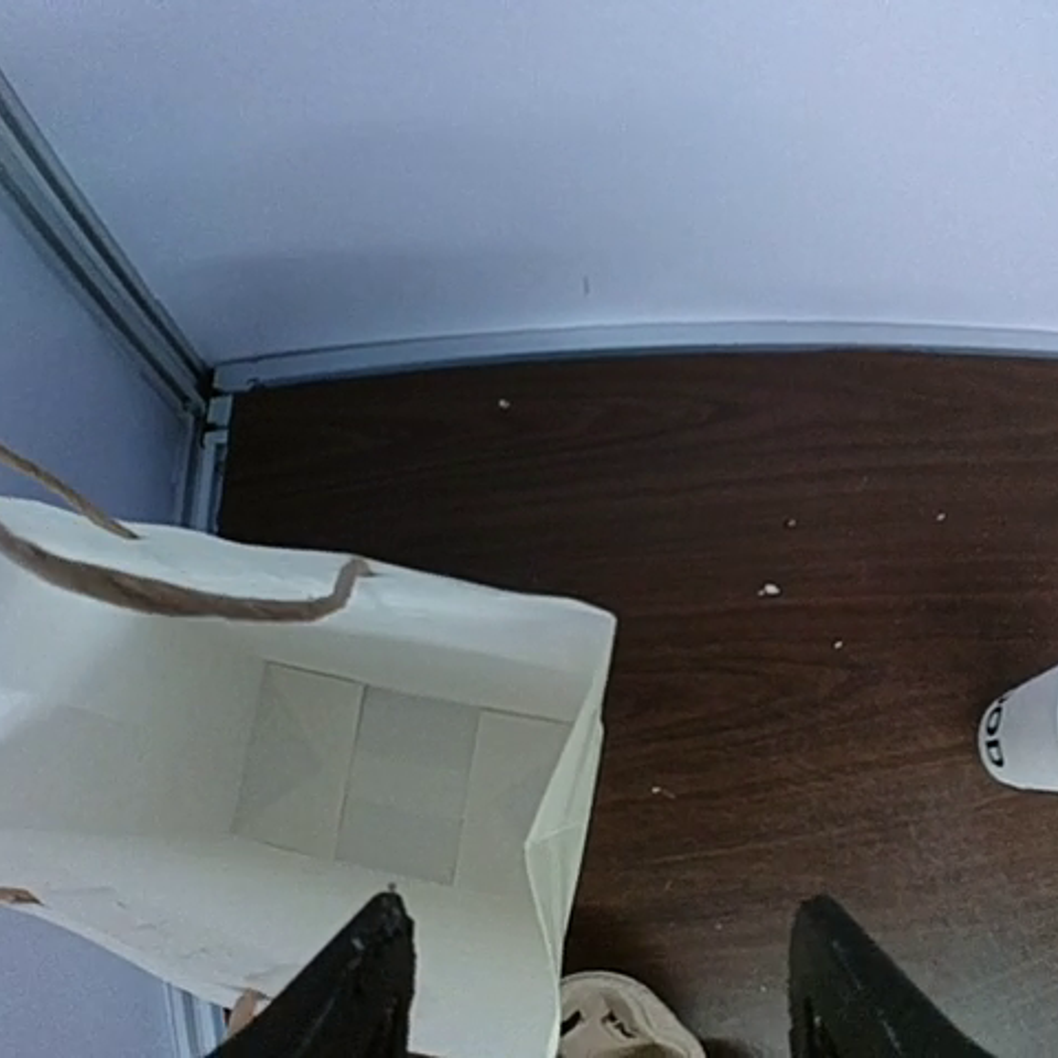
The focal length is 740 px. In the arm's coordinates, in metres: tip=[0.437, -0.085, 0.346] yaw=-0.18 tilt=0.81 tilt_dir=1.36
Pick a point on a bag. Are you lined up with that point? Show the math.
Bag: pixel (186, 743)
Spot straight below the gripper: (585, 861)
Error right in the picture ≈ -0.210 m
Error up in the picture ≈ 0.047 m
Picture right, in the arm's axes = (cos(yaw), sin(yaw)) = (cos(-0.18), sin(-0.18)) = (0.984, -0.179)
Picture up, in the arm's axes = (-sin(yaw), cos(yaw)) = (0.179, 0.984)
Move = error right × picture right + error up × picture up = -0.210 × (0.984, -0.179) + 0.047 × (0.179, 0.984) = (-0.198, 0.084) m
Goal = tip + move = (0.437, -0.085) + (-0.198, 0.084) = (0.239, -0.001) m
Length of the move = √((-0.198)² + 0.084²) = 0.215 m
Lined up (within 0.02 m)? 0.215 ≥ 0.02, so no
